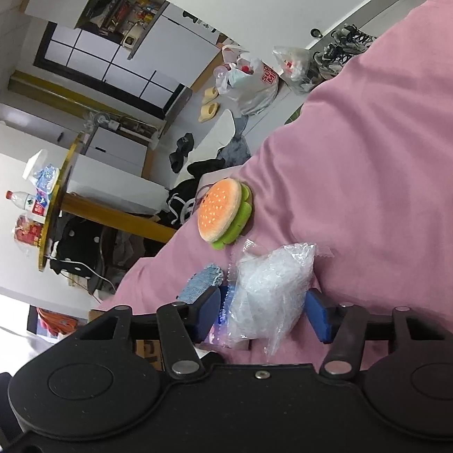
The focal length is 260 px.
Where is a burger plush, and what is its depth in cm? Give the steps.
Position in the image: (224, 209)
Edges: (207, 242), (240, 182)
Size in the image = √((240 - 207)² + (242 - 182)²) = 68 px
Physical size ≈ 5.7 cm
Depth = focal length · physical size / size in the image = 260 · 5.7 / 68 = 21.8 cm
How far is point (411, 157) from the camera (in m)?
0.120
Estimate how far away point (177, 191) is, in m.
1.238
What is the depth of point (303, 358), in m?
0.136
